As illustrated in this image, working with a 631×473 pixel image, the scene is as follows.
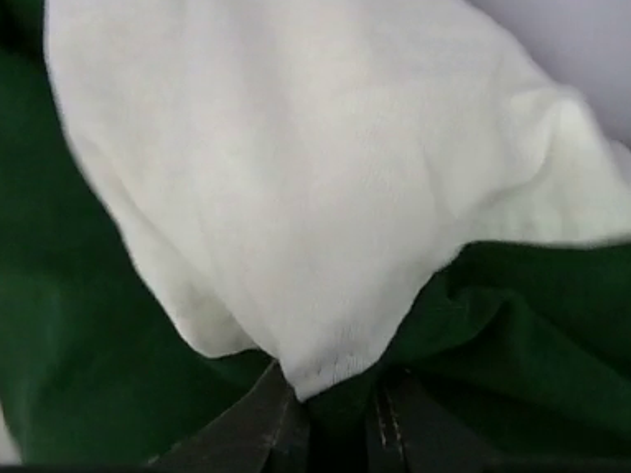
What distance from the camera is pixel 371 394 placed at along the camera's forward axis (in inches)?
4.21

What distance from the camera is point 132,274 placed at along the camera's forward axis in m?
0.168

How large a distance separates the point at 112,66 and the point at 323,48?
0.157 feet

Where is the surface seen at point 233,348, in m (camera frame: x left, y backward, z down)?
(0.019, -0.147, 0.025)

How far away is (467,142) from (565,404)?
6.0 centimetres

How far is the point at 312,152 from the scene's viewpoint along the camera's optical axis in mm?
135

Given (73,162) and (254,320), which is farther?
(73,162)

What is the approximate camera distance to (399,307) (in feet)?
0.411

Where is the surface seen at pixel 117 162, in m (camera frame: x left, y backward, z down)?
(0.044, -0.148, -0.016)

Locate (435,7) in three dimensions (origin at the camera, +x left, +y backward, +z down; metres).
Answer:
(-0.028, -0.151, -0.053)

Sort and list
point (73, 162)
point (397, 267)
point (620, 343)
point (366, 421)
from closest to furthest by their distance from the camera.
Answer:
point (366, 421), point (397, 267), point (620, 343), point (73, 162)

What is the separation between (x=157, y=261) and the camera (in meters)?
0.143

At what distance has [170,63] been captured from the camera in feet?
0.482

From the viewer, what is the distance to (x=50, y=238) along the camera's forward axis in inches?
6.81

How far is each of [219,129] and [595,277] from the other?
0.298 ft

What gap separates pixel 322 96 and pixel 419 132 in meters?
0.022

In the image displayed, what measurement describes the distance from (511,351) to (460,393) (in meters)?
0.014

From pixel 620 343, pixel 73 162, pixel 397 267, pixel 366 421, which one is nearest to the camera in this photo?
pixel 366 421

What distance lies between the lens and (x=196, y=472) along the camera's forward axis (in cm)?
7.5

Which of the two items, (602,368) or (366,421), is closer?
(366,421)

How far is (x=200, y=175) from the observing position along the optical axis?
0.137 meters
